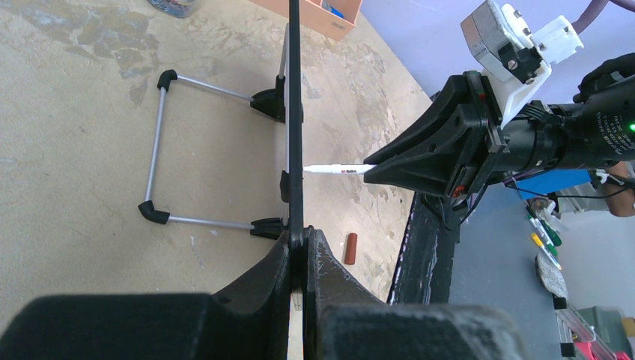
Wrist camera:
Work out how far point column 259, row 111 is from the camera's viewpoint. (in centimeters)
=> Close to 39.8 cm.
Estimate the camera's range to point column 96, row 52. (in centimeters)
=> I'd estimate 29.3 cm.
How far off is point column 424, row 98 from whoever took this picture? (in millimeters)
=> Roughly 758 mm from the viewpoint.
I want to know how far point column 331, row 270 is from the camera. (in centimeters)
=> The depth is 9.7 cm.
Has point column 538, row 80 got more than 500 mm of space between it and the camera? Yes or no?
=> no
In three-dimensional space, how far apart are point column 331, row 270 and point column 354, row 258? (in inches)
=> About 12.4 in.
